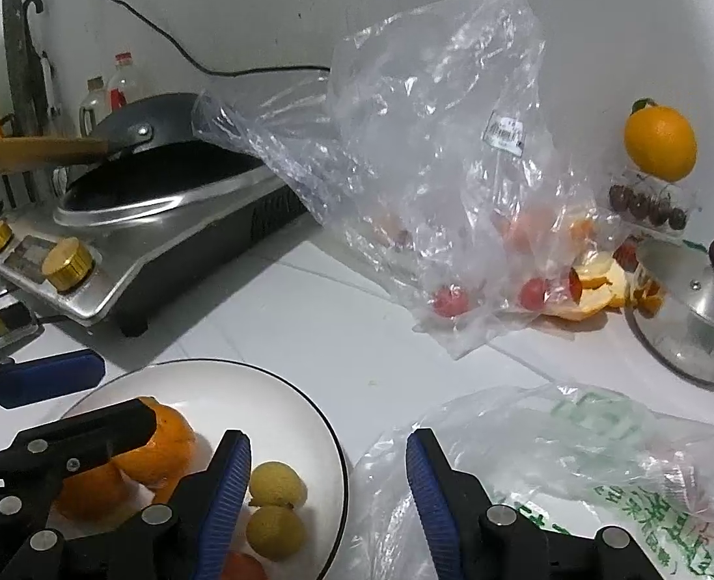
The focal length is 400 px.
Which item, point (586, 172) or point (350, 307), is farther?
point (586, 172)

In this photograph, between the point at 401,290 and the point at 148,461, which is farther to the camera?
the point at 401,290

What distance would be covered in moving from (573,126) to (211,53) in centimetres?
59.0

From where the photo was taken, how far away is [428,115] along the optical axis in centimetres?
27.2

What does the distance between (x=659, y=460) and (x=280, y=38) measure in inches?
26.82

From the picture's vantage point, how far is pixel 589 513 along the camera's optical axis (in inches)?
6.48

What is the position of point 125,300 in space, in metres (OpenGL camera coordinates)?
(-0.169, -0.004, -0.260)

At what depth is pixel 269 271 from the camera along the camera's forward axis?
0.386 metres

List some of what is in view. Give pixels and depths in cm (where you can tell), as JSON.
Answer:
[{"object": "clear bag", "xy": [452, 168]}, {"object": "green-printed plastic bag", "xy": [627, 480], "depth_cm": 14.5}, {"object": "lidded steel pot", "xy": [705, 311]}, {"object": "plate", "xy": [230, 389], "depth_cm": 22.0}]

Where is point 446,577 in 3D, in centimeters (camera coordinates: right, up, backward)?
(2.0, -5.8, -6.5)

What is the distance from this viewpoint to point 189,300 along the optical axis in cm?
34.2

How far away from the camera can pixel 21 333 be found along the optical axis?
0.278 meters

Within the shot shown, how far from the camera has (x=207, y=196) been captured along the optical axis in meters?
0.334

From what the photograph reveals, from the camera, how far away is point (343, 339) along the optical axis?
298 mm

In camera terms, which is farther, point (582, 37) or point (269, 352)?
point (582, 37)

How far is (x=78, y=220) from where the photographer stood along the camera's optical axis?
12.33 inches

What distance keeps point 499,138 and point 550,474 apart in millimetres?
241

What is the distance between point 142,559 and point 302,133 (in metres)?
0.414
